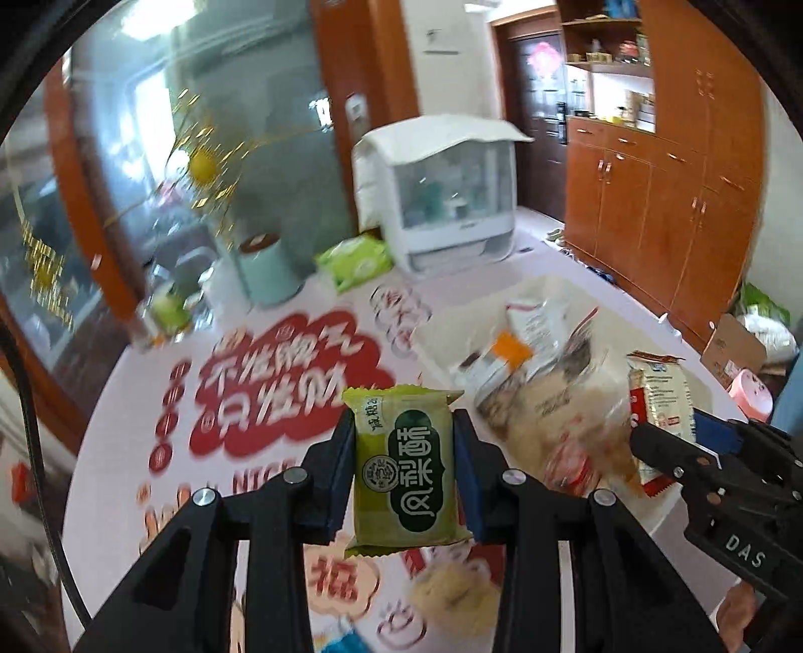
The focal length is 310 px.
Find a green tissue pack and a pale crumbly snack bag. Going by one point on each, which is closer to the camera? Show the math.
Green tissue pack: at (357, 261), depth ≈ 59.0 cm
Pale crumbly snack bag: at (452, 598), depth ≈ 18.2 cm
Comparison: 18.2 < 59.0
Answer: pale crumbly snack bag
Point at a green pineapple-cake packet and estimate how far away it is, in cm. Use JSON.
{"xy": [407, 472], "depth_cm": 10.1}
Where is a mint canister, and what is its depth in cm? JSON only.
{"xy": [266, 271], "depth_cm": 56.2}
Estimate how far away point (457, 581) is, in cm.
19.1
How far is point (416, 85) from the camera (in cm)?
49.6
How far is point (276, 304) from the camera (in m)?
0.612
